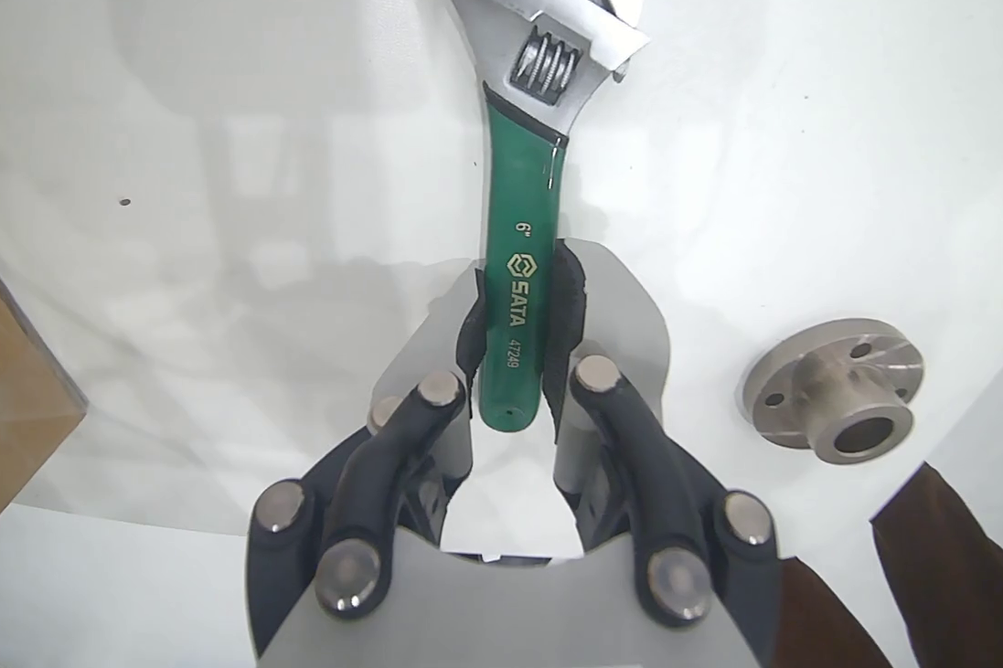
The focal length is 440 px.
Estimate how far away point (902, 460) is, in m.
0.169
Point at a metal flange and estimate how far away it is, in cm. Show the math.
Position in the image: (837, 408)
Opposite edges: (760, 358), (911, 412)
Span in pixels = sqrt((911 - 760)**2 + (412 - 358)**2) = 160 px
Real span ~ 4.5 cm
Depth = focal length * real span / span in pixels = 440 * 4.5 / 160 = 12.4 cm
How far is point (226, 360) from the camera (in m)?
0.150
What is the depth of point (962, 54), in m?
0.091
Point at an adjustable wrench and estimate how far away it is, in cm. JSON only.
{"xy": [532, 113], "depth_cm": 9.0}
